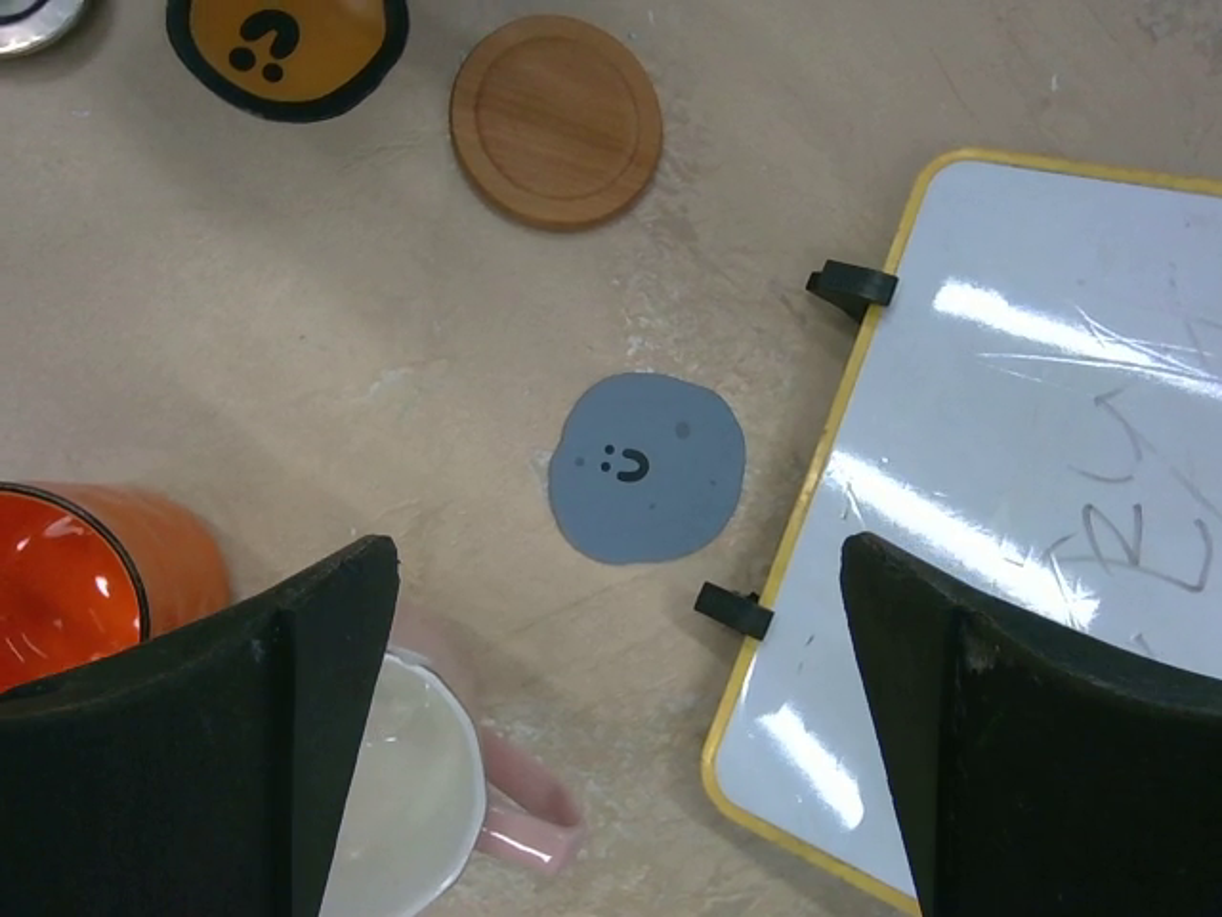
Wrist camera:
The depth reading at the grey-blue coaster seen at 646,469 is 12.8 inches.
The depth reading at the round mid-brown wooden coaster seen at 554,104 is 12.5 inches.
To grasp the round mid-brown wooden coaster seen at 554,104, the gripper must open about 3.5 inches.
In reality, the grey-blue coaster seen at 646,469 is 3.4 inches wide.
